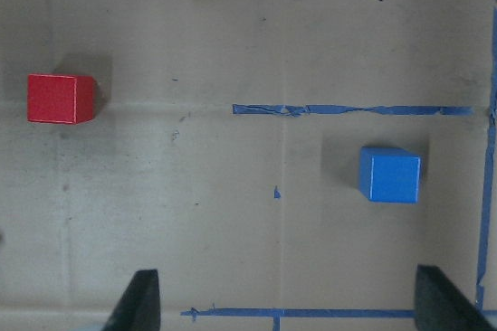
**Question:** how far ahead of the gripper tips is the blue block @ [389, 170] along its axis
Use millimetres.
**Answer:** Around 266 millimetres.

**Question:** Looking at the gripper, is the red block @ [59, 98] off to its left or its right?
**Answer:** Left.

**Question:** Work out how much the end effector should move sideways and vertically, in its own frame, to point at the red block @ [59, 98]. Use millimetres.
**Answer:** Left: 208 millimetres / up: 56 millimetres.

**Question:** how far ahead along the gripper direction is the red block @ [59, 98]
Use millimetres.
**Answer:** Around 270 millimetres.

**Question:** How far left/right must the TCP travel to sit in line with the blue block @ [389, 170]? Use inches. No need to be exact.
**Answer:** Right: 5 inches.

